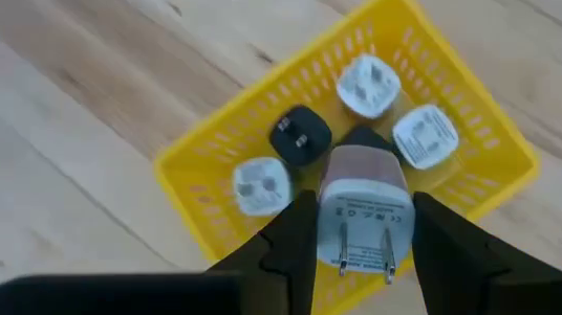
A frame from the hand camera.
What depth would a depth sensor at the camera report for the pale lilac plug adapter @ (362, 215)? roughly 9.3 cm
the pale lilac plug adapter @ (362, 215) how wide roughly 2.6 cm
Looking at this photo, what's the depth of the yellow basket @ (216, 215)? roughly 17.7 cm
